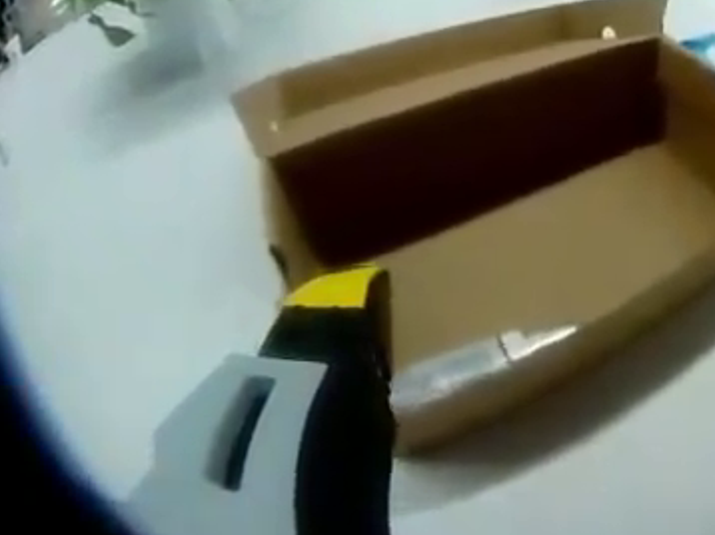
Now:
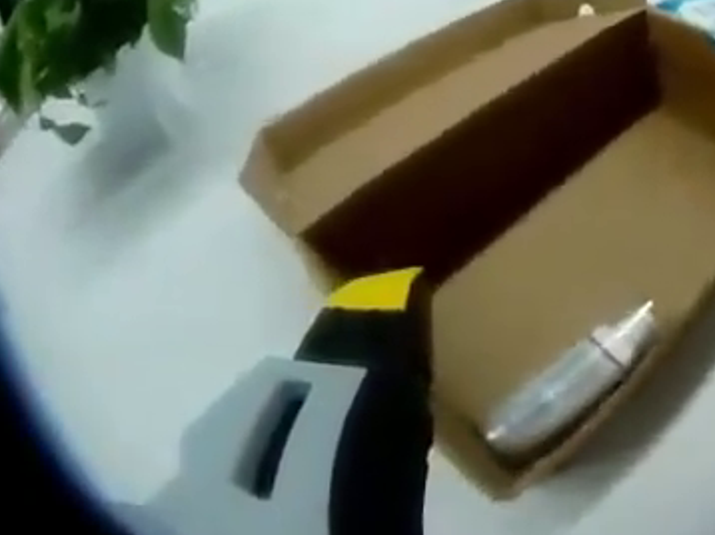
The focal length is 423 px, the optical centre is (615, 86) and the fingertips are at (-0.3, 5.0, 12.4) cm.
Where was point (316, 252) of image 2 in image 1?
[281, 177]
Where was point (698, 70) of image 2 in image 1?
[699, 108]
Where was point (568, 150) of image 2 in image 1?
[555, 159]
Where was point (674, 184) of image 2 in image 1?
[660, 217]
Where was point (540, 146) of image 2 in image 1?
[524, 147]
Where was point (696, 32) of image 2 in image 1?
[705, 70]
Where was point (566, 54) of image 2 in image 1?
[563, 62]
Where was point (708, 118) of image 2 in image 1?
[704, 160]
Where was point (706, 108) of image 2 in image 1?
[702, 149]
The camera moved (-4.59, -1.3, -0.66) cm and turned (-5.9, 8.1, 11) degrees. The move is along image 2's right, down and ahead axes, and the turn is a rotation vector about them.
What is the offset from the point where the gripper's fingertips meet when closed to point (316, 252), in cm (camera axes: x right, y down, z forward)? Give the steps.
Same point in image 1: (281, 177)
Lens distortion: too large to triangulate
Estimated depth ≈ 16.1 cm
Right of the camera ≈ -15.0 cm
Down from the camera ≈ 8.3 cm
Offset = (right, down, depth) - fingertips = (-15.0, 8.3, 16.1) - (-0.3, 5.0, 12.4) = (-14.7, 3.3, 3.7) cm
Would the fingertips close on that exact spot? no
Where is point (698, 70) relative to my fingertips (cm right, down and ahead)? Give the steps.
Same point in image 1: (699, 108)
Lens distortion: small
With the camera's turn undone = (699, 108) rotated by (5.9, -8.1, -11) degrees = (637, 54)
Shift in x = 637 - 698 = -61 px
Pixels from centre = 637 - 615 = 22 px
Depth = (focal length * move right - pixels from centre * move ahead) / shift = (423 * (-4.59) - 22 * (-0.66)) / (-61) = (-1941.57 - (-14.52)) / (-61) = -1927.05 / (-61) = 31.6 cm
Right of the camera = (x - centre x) * depth / focal length = (698 - 615) * 31.6 / 423 = 6.2 cm
Down from the camera = (y - centre y) * depth / focal length = (70 - 86) * 31.6 / 423 = -1.2 cm
Offset = (right, down, depth) - fingertips = (6.2, -1.2, 31.6) - (-0.3, 5.0, 12.4) = (6.5, -6.2, 19.2) cm
Would the fingertips close on that exact spot? no
